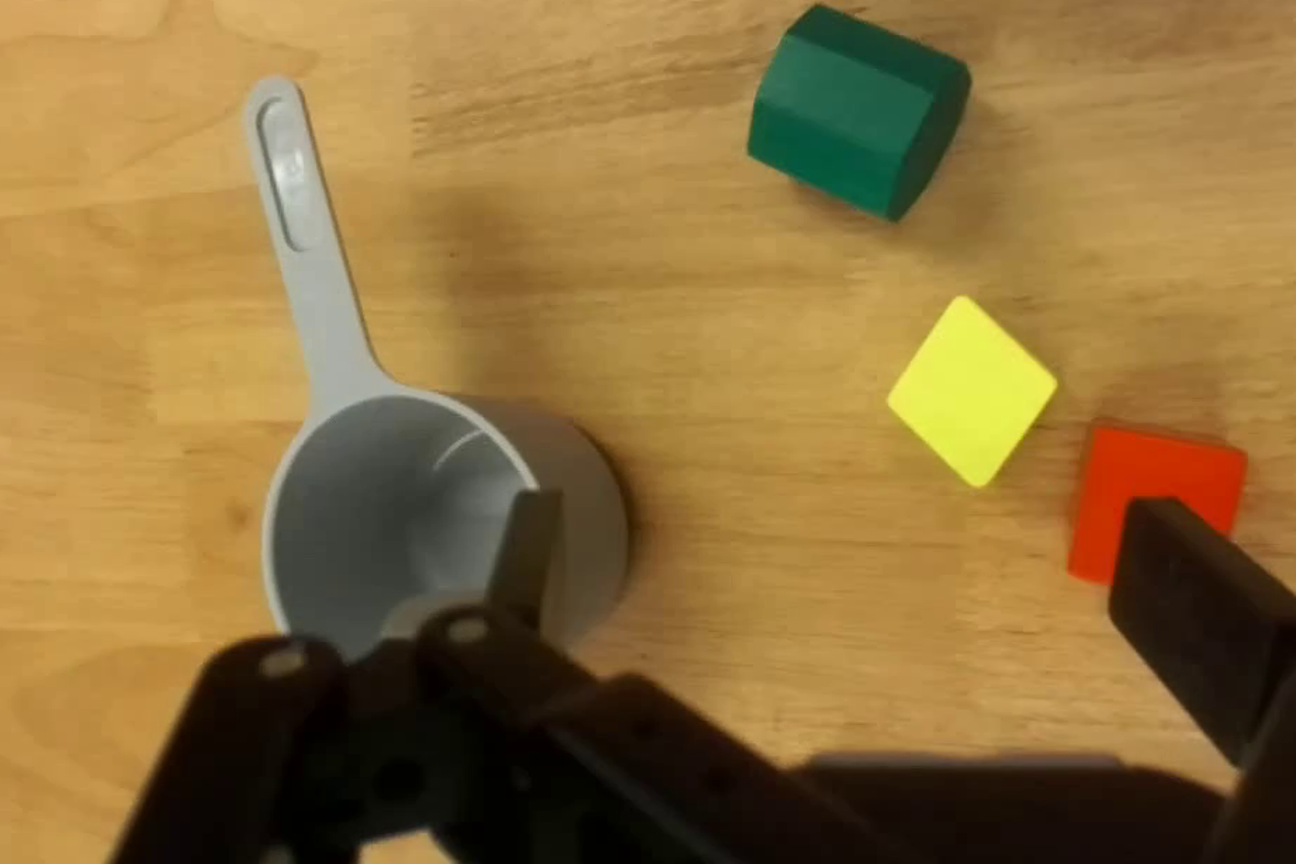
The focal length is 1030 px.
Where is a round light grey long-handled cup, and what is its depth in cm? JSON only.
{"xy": [412, 460], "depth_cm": 29.6}
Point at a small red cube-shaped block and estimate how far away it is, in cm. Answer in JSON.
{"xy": [1143, 464], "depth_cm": 20.8}
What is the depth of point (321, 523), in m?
0.275
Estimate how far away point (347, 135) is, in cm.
31.7
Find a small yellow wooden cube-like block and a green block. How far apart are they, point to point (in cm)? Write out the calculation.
Small yellow wooden cube-like block: at (974, 389), depth ~ 21.8 cm
Green block: at (862, 92), depth ~ 22.1 cm
Gap across the image ~ 6.8 cm
Depth gap = 22.1 - 21.8 = 0.3 cm
Straight-line distance = sqrt(gap across the image**2 + depth gap**2) = sqrt(6.8**2 + 0.3**2) = 6.8 cm
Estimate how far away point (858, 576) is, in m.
0.265
